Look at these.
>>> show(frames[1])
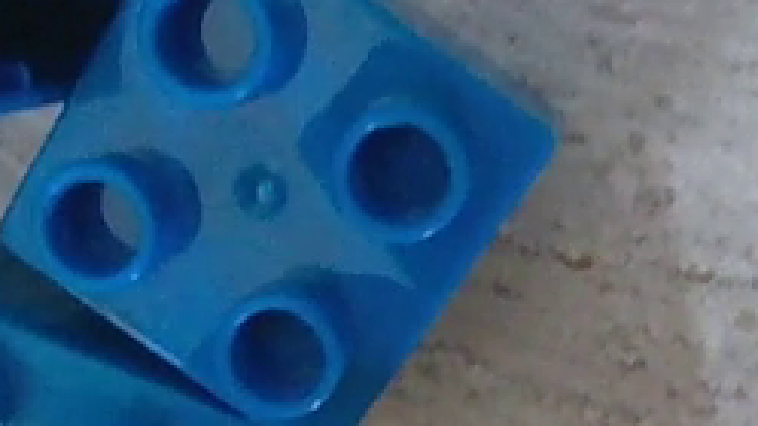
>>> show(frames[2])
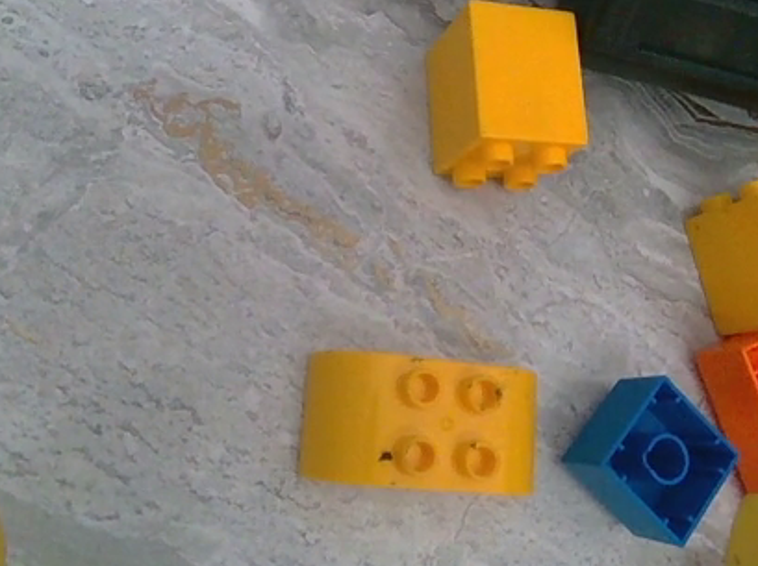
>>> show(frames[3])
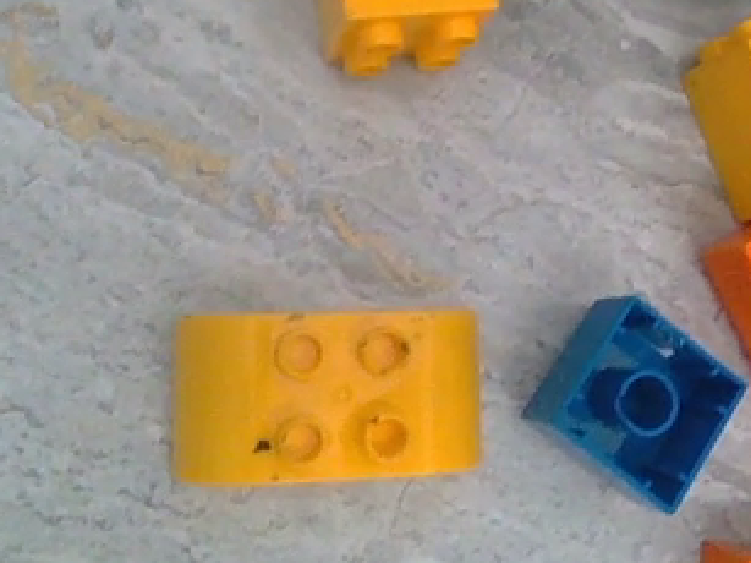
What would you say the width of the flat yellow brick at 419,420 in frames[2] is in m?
roughly 0.031 metres
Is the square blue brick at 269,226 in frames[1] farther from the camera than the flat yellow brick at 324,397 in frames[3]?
nope
